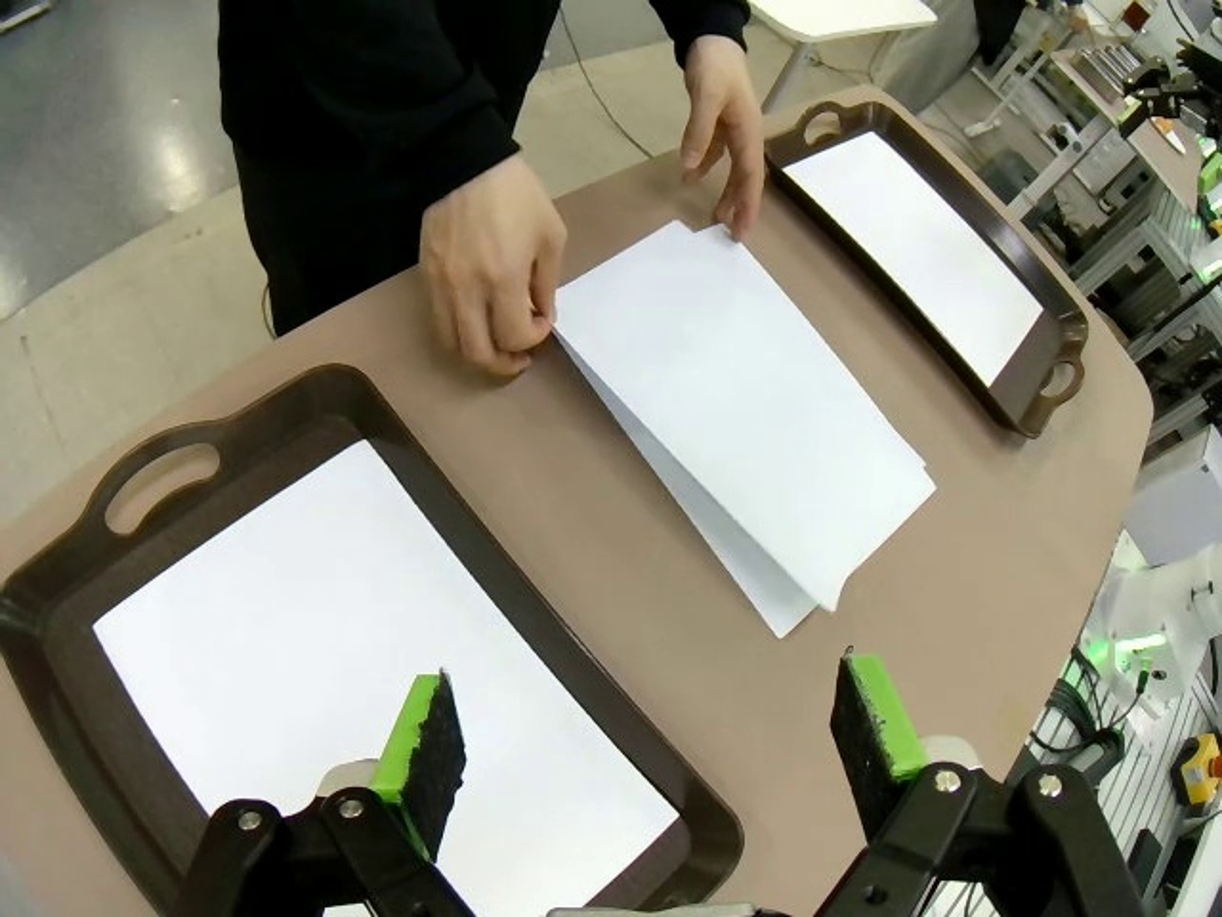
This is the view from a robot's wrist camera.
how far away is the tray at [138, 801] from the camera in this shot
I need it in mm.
Roughly 286 mm

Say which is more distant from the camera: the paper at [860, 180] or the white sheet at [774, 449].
The paper

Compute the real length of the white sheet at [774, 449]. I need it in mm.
Roughly 303 mm

